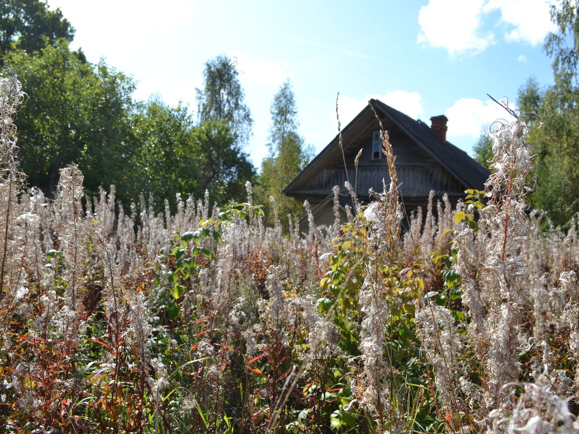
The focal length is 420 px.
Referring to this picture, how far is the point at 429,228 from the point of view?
6.80 metres

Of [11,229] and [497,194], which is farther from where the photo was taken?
[11,229]

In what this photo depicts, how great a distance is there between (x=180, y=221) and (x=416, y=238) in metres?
3.69

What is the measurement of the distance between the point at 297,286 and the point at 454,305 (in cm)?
164

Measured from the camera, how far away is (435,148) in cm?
1554

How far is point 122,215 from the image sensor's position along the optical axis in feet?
21.9

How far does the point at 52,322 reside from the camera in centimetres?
225

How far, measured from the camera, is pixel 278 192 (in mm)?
35961

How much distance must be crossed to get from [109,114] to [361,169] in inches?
538

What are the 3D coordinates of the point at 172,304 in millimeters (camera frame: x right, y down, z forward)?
(-885, 661, 3165)

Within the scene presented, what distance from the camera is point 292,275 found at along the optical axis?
4333mm

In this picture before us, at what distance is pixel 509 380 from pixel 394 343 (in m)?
1.50

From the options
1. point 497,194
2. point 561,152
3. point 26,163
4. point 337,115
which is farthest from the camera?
point 561,152

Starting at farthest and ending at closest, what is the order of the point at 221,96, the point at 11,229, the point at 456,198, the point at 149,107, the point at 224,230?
the point at 221,96 → the point at 149,107 → the point at 456,198 → the point at 224,230 → the point at 11,229

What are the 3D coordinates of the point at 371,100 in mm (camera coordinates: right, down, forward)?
(2787, -3938, 14246)

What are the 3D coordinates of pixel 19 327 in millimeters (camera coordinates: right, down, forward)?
(-1933, 795, 2995)

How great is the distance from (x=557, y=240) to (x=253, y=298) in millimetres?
5357

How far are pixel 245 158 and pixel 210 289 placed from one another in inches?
1295

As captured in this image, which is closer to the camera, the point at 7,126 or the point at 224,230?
the point at 7,126

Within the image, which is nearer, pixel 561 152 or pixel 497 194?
pixel 497 194

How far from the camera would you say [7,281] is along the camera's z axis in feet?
7.17

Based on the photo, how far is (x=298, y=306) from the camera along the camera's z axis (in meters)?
2.41

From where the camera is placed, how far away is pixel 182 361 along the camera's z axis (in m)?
3.18
